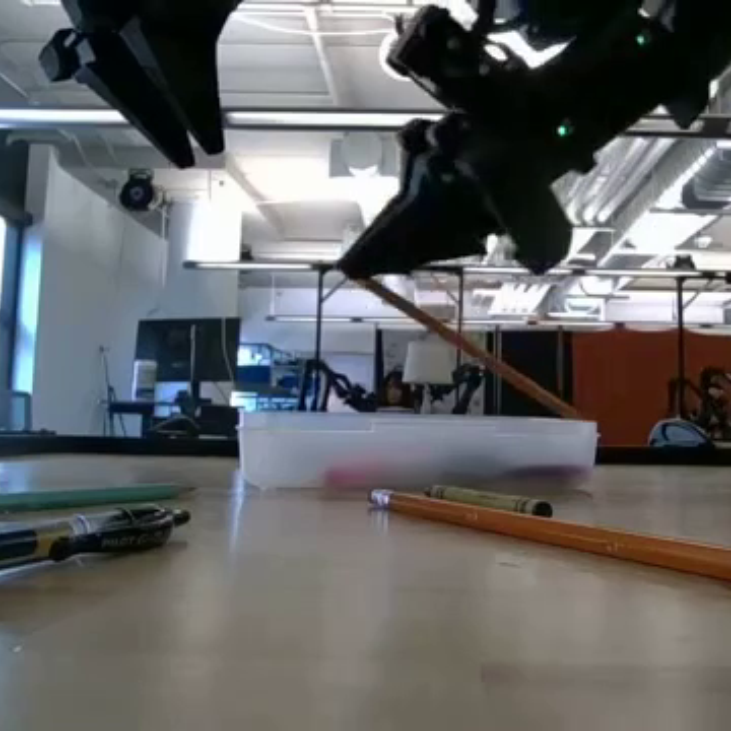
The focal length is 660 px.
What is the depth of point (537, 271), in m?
0.305
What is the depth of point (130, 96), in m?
0.396
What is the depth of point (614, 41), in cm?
34.2
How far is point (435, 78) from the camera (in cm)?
32.7
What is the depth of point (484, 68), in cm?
32.9
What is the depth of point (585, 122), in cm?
34.7
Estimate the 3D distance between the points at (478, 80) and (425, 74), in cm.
2.9
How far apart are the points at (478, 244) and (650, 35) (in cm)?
13.7
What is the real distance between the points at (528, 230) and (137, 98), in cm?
26.3
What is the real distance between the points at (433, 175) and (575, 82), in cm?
9.0
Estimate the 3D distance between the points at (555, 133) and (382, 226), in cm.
10.4
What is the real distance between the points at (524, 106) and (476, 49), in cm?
4.8
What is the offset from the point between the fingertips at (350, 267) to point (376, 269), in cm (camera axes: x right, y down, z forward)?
1.5, 0.2, -0.5
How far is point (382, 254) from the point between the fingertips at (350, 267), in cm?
2.2
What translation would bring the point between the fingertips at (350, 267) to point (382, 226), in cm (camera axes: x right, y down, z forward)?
1.9, -2.1, -1.3
